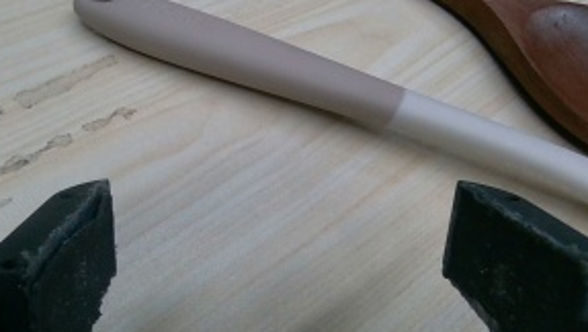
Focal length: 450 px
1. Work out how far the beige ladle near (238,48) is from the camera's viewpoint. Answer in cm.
The depth is 15.7 centimetres.
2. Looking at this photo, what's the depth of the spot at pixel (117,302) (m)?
The depth is 0.117 metres.
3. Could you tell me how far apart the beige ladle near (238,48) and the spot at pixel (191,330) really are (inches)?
It's about 3.8 inches.
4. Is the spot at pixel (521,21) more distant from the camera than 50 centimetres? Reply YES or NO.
NO
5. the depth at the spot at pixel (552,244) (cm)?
The spot at pixel (552,244) sits about 7.4 centimetres away.
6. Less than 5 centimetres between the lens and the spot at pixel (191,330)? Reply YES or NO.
NO
